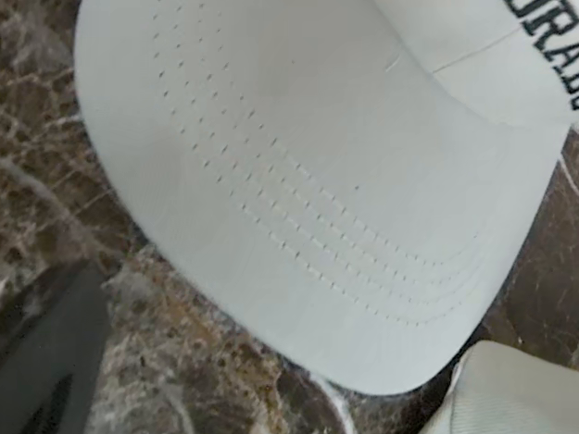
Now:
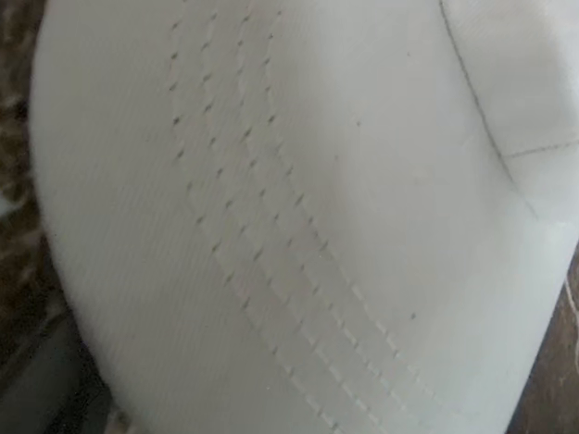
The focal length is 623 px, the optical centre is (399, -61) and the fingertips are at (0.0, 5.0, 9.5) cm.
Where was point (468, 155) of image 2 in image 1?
[399, 75]
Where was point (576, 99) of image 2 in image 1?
[460, 22]
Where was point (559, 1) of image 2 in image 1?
out of view
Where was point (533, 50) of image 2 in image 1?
out of view
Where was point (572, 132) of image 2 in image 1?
[466, 47]
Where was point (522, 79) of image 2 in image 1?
[419, 14]
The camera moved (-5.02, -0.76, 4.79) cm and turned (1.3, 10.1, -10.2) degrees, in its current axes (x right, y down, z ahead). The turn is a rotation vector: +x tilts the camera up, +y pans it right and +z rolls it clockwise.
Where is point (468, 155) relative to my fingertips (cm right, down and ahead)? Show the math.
Match in image 1: (399, 75)
Lens distortion: small
Without the rotation = (399, 75) rotated by (-1.3, -10.1, 10.2) degrees = (262, 80)
Parallax in x = 262 - 468 = -206 px
Pixels from centre = 262 - 399 = -137 px
Depth = (focal length * move right - pixels from centre * move ahead) / parallax = (623 * (-5.02) - (-137) * 4.79) / (-206) = (-3127.46 - (-656.23)) / (-206) = -2471.23 / (-206) = 12.0 cm
Right of the camera ~ 1.3 cm
Down from the camera ~ 3.9 cm
From the fingertips = (right, down, depth) - fingertips = (1.3, 3.9, 12.0) - (0.0, 5.0, 9.5) = (1.3, -1.1, 2.5) cm
If I closed now, would that point be between the fingertips? no
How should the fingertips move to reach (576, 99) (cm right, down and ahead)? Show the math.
Match in image 1: (460, 22)
Lens distortion: small
Without the rotation = (460, 22) rotated by (-1.3, -10.1, 10.2) degrees = (333, 36)
Parallax in x = 333 - 576 = -243 px
Pixels from centre = 333 - 399 = -66 px
Depth = (focal length * move right - pixels from centre * move ahead) / parallax = (623 * (-5.02) - (-66) * 4.79) / (-243) = (-3127.46 - (-316.14)) / (-243) = -2811.32 / (-243) = 11.6 cm
Right of the camera ~ 3.3 cm
Down from the camera ~ 2.8 cm
From the fingertips = (right, down, depth) - fingertips = (3.3, 2.8, 11.6) - (0.0, 5.0, 9.5) = (3.3, -2.2, 2.1) cm
If I closed now, would that point be between the fingertips? no
